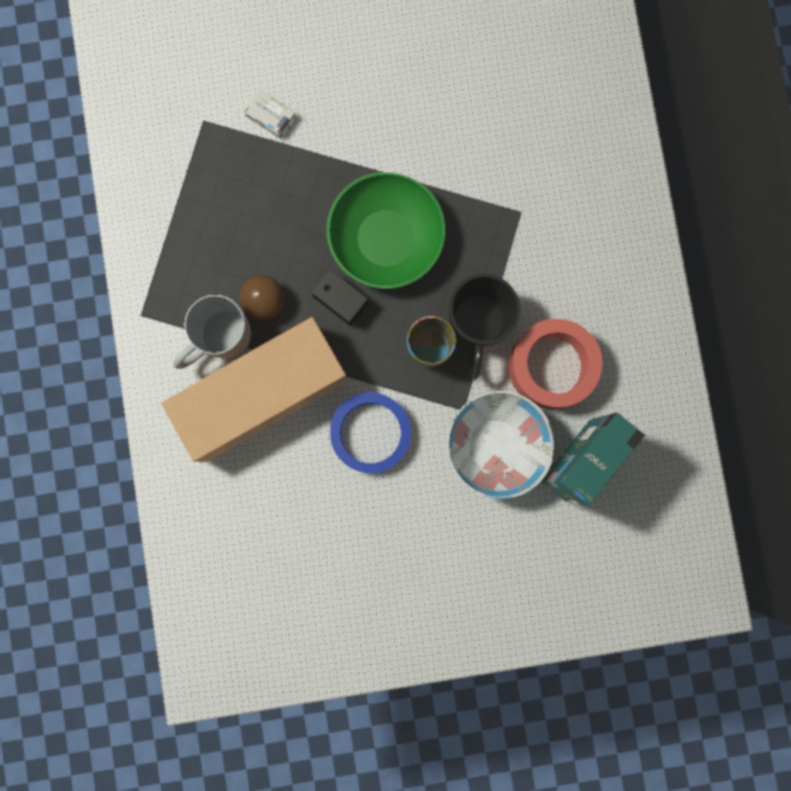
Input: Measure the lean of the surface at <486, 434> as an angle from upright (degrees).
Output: 90°
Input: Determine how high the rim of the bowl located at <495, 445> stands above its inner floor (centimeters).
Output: 6 cm
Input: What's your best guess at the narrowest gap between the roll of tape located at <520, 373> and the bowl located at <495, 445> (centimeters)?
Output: 1 cm
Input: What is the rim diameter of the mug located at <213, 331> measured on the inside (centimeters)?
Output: 7 cm
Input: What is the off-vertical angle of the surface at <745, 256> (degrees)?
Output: 0°
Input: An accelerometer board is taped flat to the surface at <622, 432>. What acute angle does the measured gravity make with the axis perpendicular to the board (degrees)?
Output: 0°
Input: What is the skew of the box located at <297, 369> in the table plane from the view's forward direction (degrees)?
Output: 60°
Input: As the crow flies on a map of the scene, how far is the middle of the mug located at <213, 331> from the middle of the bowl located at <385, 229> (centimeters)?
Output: 24 cm
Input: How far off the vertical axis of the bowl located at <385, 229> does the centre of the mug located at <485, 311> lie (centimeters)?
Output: 16 cm
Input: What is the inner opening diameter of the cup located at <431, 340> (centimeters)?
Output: 6 cm
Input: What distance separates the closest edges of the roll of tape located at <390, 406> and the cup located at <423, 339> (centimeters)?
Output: 5 cm
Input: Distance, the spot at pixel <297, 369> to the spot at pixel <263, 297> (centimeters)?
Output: 10 cm
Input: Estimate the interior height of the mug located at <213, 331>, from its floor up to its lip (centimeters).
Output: 8 cm
